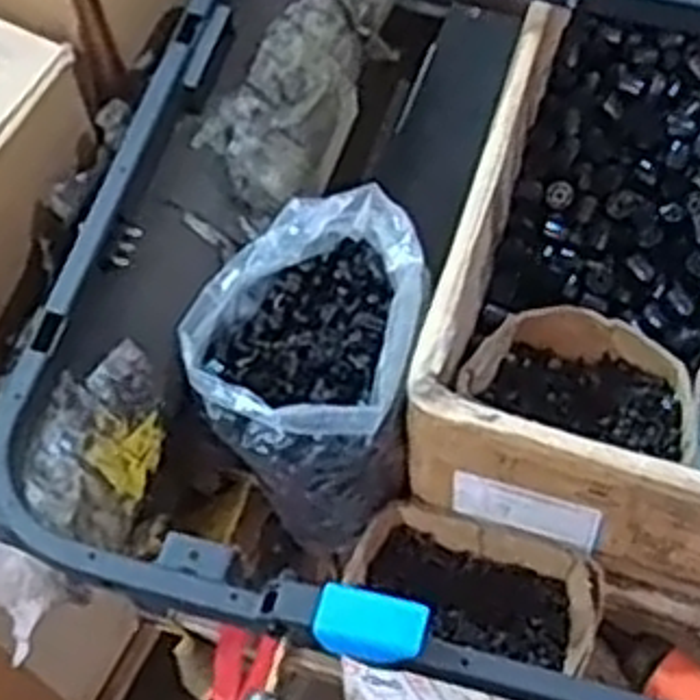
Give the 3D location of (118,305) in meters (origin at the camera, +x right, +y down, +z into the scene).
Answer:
(-0.142, -0.027, 0.774)

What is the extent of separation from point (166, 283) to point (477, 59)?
0.46m

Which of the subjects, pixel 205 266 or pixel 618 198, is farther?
pixel 618 198

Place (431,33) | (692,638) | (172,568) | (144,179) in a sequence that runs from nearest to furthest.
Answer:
(172,568), (144,179), (692,638), (431,33)

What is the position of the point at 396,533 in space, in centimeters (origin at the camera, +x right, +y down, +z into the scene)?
(3.4, 13.3, 87.6)

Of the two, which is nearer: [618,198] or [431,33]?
[618,198]

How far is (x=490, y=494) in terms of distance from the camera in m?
0.81

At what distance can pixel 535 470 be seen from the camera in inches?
29.60

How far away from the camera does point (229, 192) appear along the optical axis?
82.3 cm

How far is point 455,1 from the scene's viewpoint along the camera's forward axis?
44.11 inches

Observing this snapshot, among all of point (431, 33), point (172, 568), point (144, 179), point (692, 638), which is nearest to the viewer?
point (172, 568)

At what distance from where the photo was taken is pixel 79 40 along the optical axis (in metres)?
0.83

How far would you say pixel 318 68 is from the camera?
87.5cm

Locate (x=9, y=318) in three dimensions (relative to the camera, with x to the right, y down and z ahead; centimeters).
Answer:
(-22.2, -2.0, 83.0)

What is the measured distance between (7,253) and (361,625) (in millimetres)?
362

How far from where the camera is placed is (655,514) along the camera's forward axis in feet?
2.45

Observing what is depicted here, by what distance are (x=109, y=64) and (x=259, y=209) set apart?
143 mm

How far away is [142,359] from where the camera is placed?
2.513 feet

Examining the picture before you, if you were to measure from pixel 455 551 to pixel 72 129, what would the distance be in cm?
38.5

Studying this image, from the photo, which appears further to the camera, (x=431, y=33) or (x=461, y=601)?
(x=431, y=33)

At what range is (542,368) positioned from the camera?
90.1cm

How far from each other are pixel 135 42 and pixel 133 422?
0.29m

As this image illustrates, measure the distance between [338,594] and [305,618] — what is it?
2.0cm
